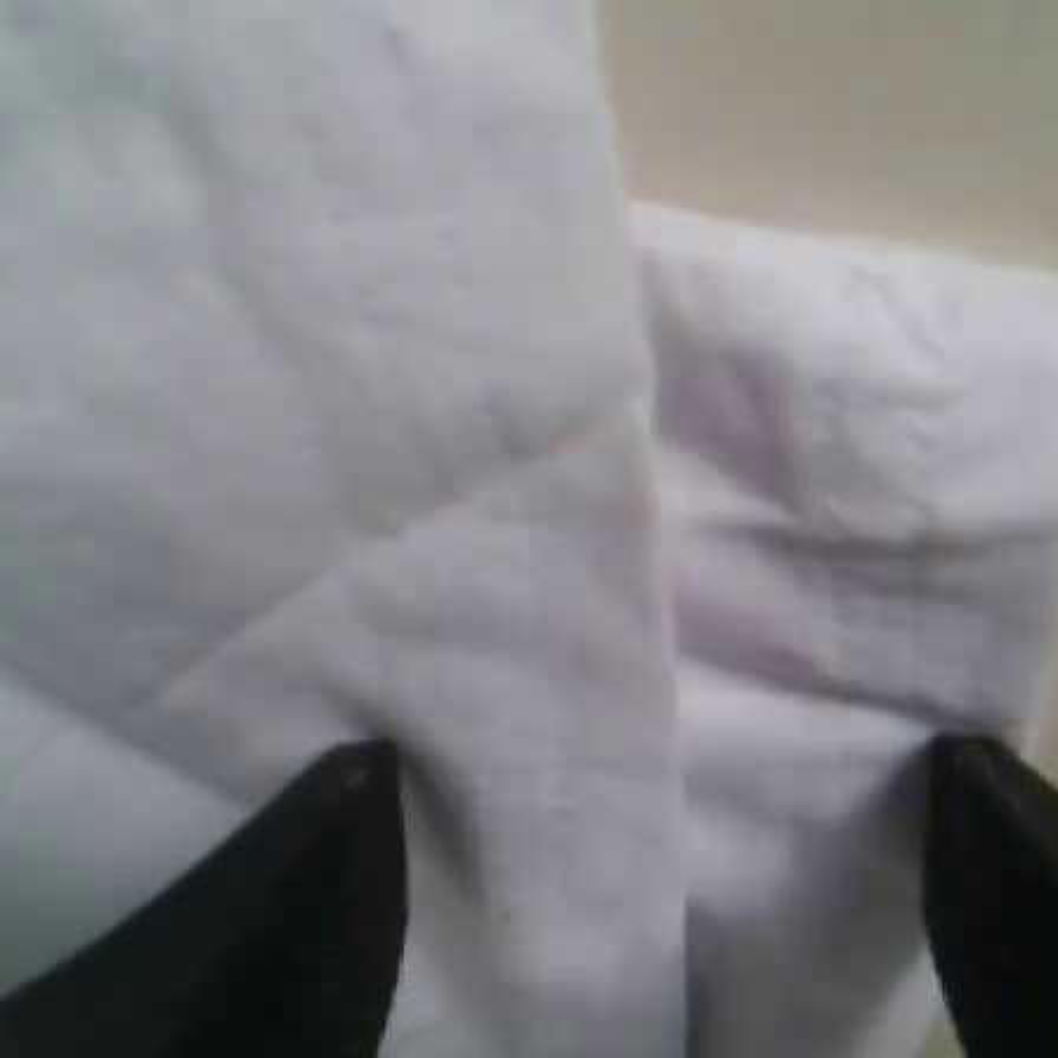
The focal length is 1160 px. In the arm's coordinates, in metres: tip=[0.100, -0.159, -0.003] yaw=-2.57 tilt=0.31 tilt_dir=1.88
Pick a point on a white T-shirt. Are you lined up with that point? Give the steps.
White T-shirt: pixel (379, 426)
Going straight down, the gripper lands at: (673, 817)
Error right in the picture ≈ -0.025 m
Error up in the picture ≈ 0.044 m
Picture right, in the arm's axes = (cos(yaw), sin(yaw)) = (cos(-2.57), sin(-2.57)) = (-0.841, -0.541)
Picture up, in the arm's axes = (-sin(yaw), cos(yaw)) = (0.541, -0.841)
Move = error right · picture right + error up · picture up = -0.025 · (-0.841, -0.541) + 0.044 · (0.541, -0.841) = (0.045, -0.023) m
Goal = tip + move = (0.100, -0.159) + (0.045, -0.023) = (0.145, -0.182) m
Length of the move = √(0.045² + (-0.023)²) = 0.051 m
Lined up (within 0.02 m)? 0.051 ≥ 0.02, so no
